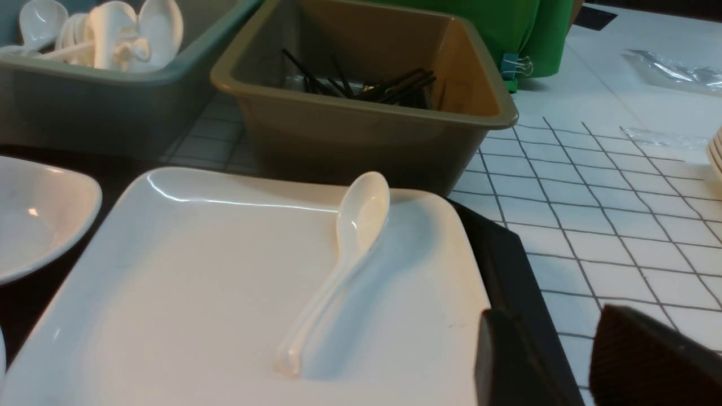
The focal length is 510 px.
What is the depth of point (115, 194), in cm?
37.7
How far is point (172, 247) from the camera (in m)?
0.331
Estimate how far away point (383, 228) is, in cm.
36.3
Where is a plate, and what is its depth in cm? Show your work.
Location: (225, 270)
Opposite edges: (61, 286), (484, 286)
Size in pixels = 484 − 61 = 423 px
Real size ≈ 24.4 cm
Depth = focal length × real size ÷ size in pixels = 510 × 24.4 ÷ 423 = 29.4 cm
